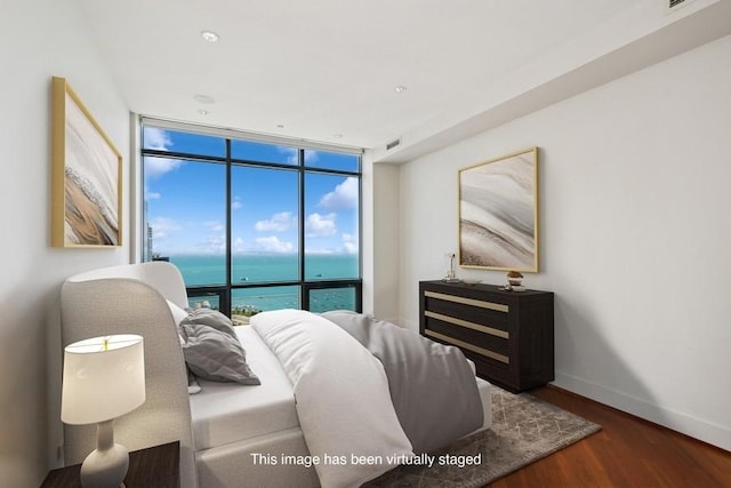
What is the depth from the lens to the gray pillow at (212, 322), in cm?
197.4
